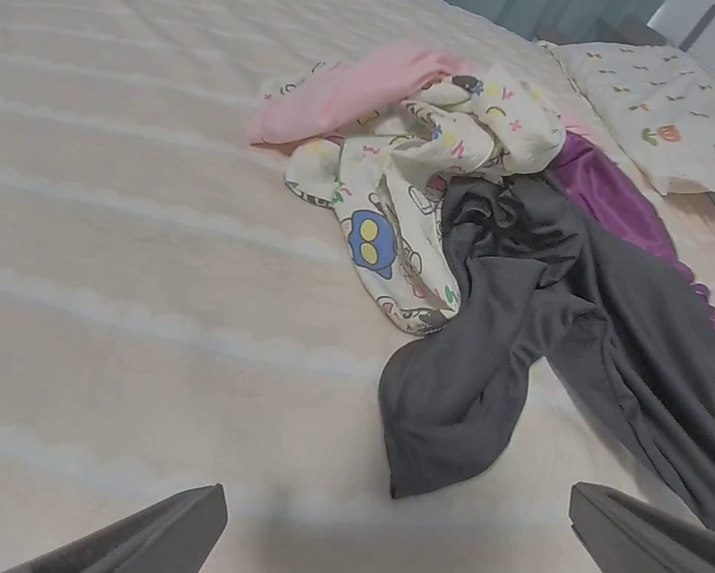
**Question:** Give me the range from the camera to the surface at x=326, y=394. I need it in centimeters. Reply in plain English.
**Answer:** It's about 19.6 cm away.

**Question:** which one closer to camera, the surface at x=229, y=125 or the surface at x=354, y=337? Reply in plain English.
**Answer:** The surface at x=354, y=337 is in front.

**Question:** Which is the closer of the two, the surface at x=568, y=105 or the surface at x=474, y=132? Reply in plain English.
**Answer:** The surface at x=474, y=132, by the look of it.

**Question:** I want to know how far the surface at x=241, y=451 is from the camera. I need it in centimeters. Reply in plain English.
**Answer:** Roughly 16.8 cm.

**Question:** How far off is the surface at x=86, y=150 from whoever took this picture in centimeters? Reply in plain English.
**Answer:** Around 24.3 cm.

